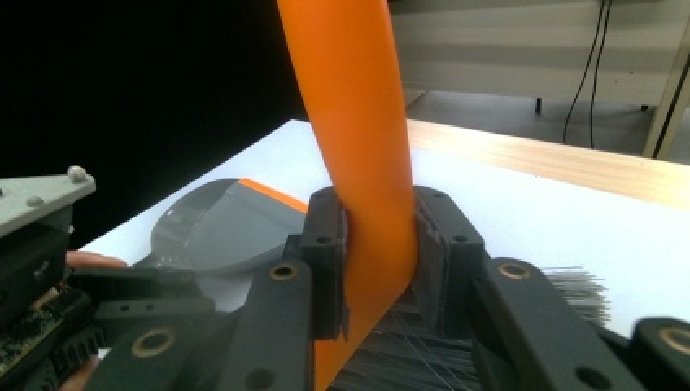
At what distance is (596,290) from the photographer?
245mm

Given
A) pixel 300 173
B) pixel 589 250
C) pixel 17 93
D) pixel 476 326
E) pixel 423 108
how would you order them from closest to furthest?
pixel 476 326 → pixel 589 250 → pixel 300 173 → pixel 17 93 → pixel 423 108

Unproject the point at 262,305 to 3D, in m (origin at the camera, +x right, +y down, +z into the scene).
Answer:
(-0.014, 0.019, 0.060)

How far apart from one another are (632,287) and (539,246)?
6.3 centimetres

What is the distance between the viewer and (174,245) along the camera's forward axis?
365mm

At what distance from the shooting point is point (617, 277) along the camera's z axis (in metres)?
0.25

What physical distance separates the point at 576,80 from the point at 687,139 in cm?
49.0

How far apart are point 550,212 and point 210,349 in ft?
1.07

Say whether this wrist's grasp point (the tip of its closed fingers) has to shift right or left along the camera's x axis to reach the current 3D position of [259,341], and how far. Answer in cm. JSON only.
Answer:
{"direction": "left", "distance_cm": 2.1}

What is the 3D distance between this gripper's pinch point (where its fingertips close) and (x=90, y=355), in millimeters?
148

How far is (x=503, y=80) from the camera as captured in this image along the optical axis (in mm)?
1361

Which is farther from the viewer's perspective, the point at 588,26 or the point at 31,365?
the point at 588,26

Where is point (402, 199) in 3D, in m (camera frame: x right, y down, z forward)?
(0.015, 0.001, 0.091)

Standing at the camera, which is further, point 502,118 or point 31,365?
point 502,118

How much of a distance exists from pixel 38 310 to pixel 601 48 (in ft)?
4.60

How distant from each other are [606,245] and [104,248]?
509 millimetres

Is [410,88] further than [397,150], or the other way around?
[410,88]

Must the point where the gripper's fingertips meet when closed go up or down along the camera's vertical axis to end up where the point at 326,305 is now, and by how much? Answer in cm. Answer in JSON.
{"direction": "down", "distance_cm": 1.7}

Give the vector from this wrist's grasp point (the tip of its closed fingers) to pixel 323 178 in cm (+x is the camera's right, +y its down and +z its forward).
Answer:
(-3.5, -2.7, 32.9)

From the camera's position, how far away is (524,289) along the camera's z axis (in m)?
0.06

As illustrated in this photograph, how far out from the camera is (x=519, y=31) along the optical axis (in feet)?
4.04

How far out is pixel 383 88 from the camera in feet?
0.27

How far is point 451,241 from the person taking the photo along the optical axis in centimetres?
7.5

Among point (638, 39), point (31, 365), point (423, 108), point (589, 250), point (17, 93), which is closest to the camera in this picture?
point (31, 365)

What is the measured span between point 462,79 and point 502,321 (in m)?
1.56

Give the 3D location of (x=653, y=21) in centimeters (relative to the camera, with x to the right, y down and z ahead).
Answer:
(88.4, -49.4, 100.8)

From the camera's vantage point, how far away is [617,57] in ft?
3.60
